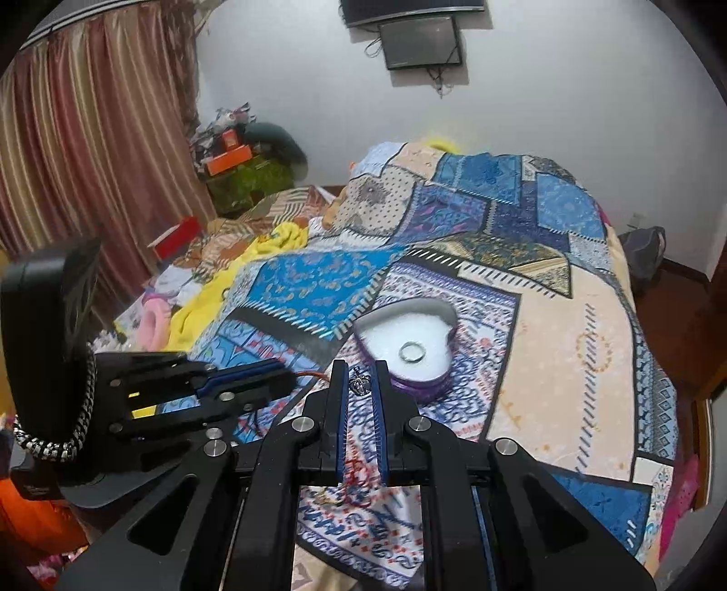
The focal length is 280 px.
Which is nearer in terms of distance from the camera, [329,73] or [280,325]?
[280,325]

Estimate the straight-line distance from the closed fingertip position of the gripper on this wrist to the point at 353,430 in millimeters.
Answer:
110

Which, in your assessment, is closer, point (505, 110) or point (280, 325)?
point (280, 325)

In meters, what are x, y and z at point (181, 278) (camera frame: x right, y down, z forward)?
(-0.589, -0.075, 0.825)

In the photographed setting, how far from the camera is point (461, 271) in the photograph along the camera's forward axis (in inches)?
13.22

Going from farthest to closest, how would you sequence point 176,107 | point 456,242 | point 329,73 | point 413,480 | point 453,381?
point 176,107 → point 329,73 → point 456,242 → point 453,381 → point 413,480

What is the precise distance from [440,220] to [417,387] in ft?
1.564

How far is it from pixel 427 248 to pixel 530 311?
16.2 cm

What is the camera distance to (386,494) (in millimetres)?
164

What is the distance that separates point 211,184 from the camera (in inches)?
62.28

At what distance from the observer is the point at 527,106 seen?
3.037ft

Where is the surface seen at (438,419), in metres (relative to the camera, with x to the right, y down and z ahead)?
(0.067, 0.096, 0.205)

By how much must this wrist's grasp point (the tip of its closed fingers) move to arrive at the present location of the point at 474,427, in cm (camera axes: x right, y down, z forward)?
(9.2, 6.2, 5.9)

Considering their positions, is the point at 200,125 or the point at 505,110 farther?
the point at 200,125

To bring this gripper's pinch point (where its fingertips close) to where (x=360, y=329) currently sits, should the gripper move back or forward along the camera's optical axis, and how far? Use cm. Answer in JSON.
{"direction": "forward", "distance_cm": 13.1}

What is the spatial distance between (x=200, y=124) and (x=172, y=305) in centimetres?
174.2

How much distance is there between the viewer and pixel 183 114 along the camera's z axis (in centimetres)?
147.3

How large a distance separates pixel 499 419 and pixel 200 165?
2.032m

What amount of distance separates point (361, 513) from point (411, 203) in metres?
0.658

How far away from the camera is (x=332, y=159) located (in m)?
1.653

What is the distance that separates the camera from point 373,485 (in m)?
0.172

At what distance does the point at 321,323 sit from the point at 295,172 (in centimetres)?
184.4

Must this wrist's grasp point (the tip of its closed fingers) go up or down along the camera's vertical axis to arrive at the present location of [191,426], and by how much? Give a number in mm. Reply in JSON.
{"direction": "down", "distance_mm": 20}

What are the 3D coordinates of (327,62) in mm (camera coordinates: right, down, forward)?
(-155, -1386, 1189)

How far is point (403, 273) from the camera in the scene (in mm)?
349

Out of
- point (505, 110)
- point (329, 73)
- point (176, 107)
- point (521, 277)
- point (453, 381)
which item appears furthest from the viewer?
point (176, 107)

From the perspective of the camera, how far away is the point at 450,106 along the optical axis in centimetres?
112.8
